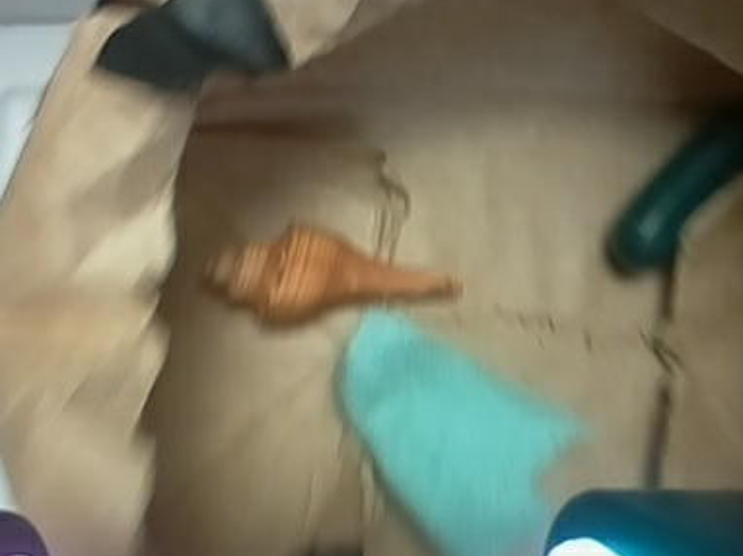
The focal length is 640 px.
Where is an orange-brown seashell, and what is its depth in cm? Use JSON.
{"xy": [312, 277], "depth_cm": 20.7}
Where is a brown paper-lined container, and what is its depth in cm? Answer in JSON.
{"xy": [59, 300], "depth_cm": 13.5}
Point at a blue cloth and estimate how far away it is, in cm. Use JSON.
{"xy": [452, 442], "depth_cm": 20.2}
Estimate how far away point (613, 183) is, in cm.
23.0
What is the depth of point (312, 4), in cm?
13.6
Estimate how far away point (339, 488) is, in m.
0.22
